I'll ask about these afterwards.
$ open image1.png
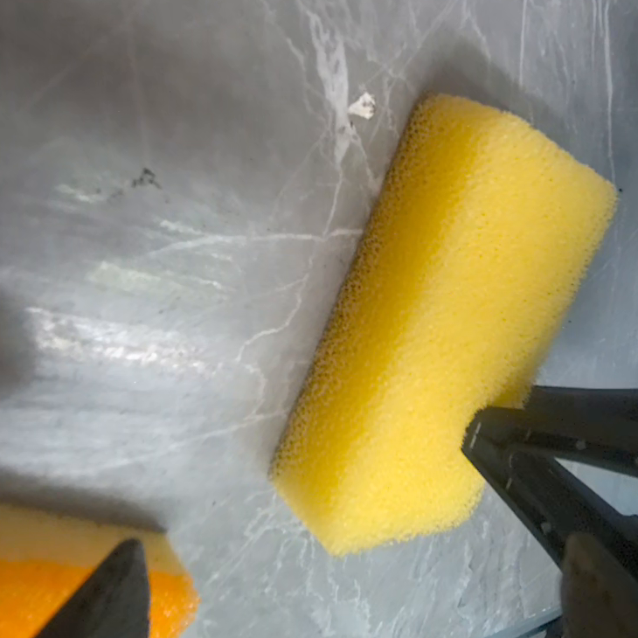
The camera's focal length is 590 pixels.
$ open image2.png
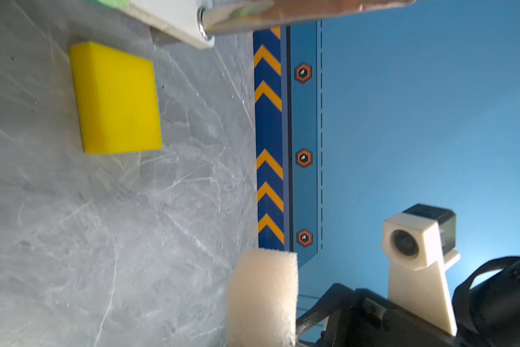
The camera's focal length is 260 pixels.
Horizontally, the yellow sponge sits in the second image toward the left.
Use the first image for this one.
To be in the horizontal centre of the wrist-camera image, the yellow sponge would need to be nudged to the left.
